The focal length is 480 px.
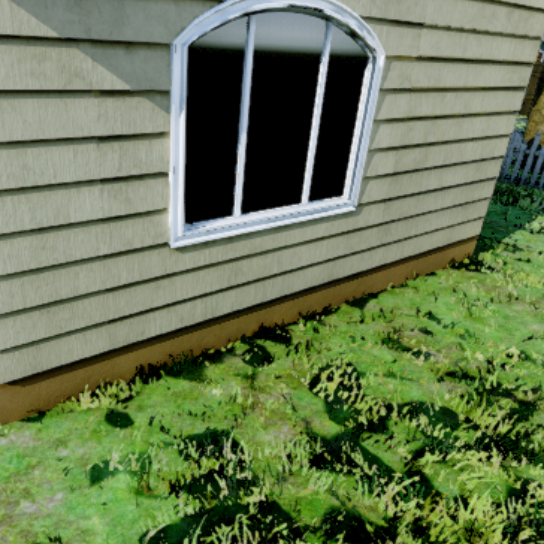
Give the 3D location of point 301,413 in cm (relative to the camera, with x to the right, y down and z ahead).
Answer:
(19, 104, 352)

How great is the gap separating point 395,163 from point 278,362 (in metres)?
2.23

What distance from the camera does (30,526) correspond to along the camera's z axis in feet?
7.80

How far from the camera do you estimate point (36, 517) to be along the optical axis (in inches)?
95.6

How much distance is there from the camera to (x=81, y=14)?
2448mm

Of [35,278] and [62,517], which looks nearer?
[62,517]

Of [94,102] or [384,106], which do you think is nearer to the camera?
[94,102]

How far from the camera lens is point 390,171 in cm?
480

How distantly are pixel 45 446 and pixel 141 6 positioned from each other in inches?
107

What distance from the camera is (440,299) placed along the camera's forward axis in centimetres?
555

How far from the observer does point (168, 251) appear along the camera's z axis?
338 centimetres

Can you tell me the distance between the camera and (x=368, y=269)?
5263 millimetres

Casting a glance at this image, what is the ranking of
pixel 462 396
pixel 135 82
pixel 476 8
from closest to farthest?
1. pixel 135 82
2. pixel 462 396
3. pixel 476 8

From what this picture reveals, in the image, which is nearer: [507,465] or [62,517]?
[62,517]

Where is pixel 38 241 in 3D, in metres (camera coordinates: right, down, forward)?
(-1.40, -0.18, 2.70)

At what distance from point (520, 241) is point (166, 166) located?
6.28 meters

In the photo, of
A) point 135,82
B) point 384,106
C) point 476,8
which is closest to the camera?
point 135,82

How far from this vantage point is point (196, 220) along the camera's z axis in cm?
352

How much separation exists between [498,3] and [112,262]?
4.39m

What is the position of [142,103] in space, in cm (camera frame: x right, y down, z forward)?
(-79, -101, 286)

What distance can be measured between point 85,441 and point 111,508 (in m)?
0.57

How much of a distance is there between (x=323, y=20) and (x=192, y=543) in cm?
356

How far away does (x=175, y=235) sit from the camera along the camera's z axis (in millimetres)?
3369
